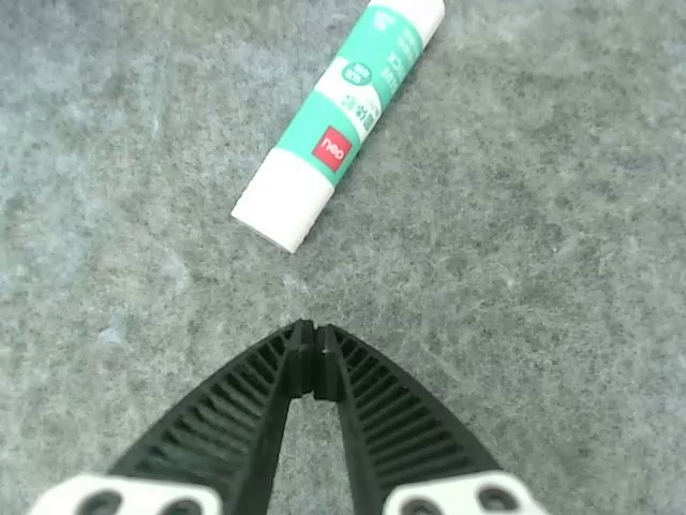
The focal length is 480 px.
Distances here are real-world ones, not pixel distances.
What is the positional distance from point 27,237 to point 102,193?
2.4 cm

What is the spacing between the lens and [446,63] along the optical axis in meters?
0.147

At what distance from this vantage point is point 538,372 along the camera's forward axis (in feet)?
0.455

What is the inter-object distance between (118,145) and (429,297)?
99 millimetres

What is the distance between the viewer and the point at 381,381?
0.346ft

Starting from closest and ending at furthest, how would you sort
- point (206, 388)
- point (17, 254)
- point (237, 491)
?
point (237, 491), point (206, 388), point (17, 254)

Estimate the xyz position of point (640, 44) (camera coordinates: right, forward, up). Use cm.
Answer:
(9.0, 15.1, 6.7)

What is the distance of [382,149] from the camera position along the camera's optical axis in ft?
0.469

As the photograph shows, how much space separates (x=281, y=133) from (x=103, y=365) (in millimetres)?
81

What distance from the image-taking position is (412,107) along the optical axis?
14.5 centimetres

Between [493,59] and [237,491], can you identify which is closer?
[237,491]

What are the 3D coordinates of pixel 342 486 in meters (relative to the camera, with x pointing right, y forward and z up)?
(-0.003, 0.133, -0.062)

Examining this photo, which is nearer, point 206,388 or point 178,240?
point 206,388

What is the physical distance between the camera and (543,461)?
0.136 m

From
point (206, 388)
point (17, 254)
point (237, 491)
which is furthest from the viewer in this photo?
point (17, 254)

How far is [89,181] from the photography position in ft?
0.451

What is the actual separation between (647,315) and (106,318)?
155 mm

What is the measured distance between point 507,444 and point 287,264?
0.080 meters

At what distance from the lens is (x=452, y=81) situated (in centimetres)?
14.6

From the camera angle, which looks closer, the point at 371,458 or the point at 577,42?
the point at 371,458

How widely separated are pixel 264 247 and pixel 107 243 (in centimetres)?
4.3

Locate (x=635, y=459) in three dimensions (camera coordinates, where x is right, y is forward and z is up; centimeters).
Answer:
(8.0, 13.7, -5.7)

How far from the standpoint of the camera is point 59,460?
0.130 meters
